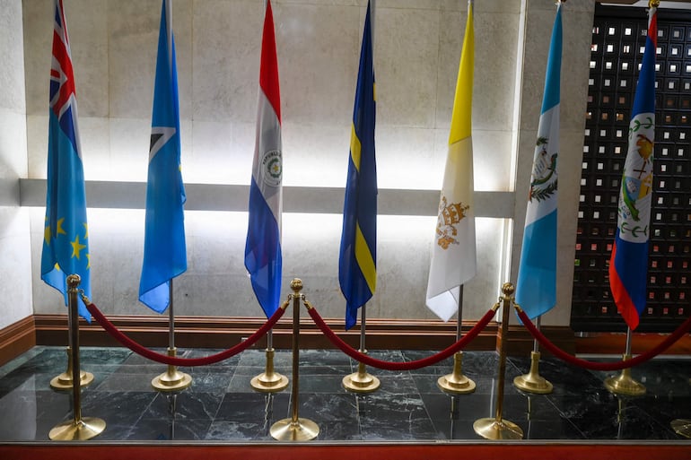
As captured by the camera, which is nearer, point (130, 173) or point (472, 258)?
point (472, 258)

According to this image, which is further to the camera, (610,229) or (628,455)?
(610,229)

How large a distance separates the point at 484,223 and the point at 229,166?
9.91ft

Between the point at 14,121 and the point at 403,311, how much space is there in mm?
4685

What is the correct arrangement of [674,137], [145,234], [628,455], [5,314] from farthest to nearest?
[674,137] → [5,314] → [145,234] → [628,455]

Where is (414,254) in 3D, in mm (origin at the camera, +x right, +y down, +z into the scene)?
(807, 285, 5090)

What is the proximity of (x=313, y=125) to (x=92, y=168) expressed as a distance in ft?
8.21

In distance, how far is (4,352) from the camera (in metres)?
4.33

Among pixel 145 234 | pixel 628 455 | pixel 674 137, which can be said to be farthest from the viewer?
pixel 674 137

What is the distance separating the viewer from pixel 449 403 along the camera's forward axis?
3.80 m

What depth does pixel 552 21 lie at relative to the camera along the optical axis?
4.68 metres

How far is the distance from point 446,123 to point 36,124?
4541 millimetres

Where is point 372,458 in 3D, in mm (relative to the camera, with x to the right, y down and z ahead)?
(183, 1528, 2891)

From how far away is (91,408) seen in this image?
3562 mm

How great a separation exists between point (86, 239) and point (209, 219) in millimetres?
1268

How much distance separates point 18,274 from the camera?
15.2 ft

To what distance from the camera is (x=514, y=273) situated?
488cm

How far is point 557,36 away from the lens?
155 inches

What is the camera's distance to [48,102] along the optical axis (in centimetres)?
473

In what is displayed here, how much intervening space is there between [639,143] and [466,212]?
1.72m

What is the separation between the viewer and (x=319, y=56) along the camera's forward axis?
188 inches

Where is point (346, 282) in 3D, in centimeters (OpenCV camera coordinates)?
(1, 48, 389)
